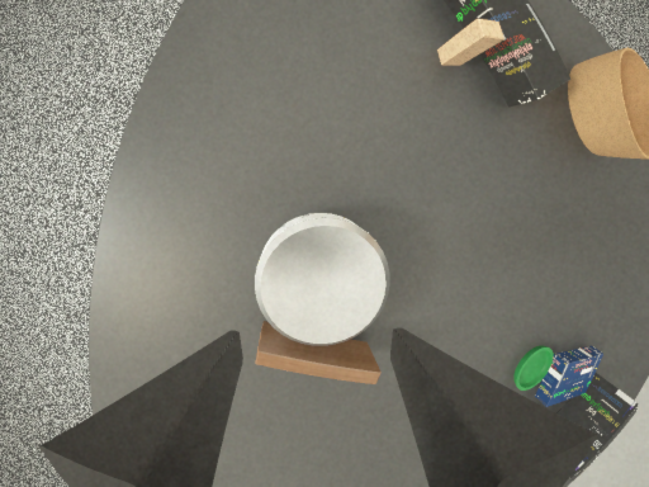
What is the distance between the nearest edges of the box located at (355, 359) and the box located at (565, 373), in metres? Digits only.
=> 0.24
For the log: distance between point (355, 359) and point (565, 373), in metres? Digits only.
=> 0.27
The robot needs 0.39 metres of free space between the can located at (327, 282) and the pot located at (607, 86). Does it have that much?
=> No.
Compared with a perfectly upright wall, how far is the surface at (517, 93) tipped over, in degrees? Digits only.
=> 0
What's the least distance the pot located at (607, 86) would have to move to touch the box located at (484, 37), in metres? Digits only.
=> 0.14
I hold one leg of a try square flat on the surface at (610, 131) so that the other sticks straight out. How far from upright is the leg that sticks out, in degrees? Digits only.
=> 89
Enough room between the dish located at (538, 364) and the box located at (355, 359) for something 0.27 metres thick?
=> No.
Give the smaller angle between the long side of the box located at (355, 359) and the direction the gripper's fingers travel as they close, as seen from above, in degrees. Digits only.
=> 16
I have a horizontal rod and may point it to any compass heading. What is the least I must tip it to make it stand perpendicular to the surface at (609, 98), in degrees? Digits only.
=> 1
